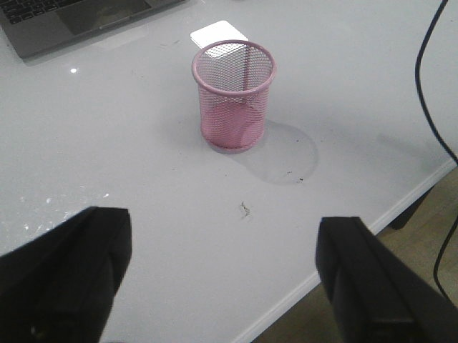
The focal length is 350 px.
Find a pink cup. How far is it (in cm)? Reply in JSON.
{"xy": [234, 96], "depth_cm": 34.2}
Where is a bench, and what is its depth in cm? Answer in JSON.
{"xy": [108, 158], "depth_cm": 41.6}
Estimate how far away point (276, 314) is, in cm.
31.6
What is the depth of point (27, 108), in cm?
46.2
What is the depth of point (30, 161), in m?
0.413
